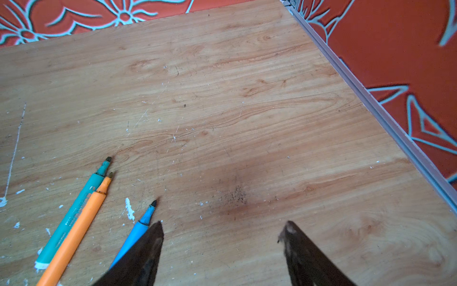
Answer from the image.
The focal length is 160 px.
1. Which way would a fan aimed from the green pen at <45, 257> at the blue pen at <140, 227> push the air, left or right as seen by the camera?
Right.
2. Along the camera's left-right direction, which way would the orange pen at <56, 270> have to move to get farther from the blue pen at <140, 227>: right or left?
Left.
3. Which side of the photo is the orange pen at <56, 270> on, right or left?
Left.
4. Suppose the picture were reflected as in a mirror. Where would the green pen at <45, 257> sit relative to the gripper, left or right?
Right.
